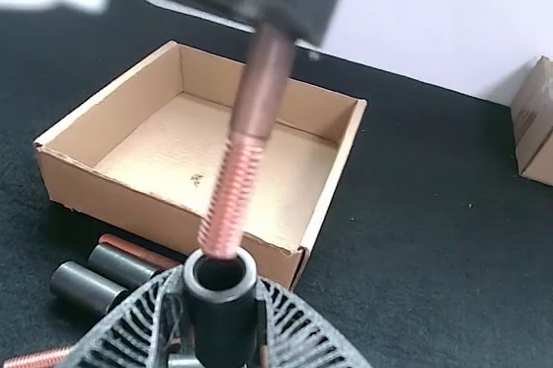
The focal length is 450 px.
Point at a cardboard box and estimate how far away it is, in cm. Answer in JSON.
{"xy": [532, 104], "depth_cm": 37.0}
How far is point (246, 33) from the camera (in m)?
0.470
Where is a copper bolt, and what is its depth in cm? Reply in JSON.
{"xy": [271, 54], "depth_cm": 8.7}
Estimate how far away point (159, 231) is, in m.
0.247
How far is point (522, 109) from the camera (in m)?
0.390
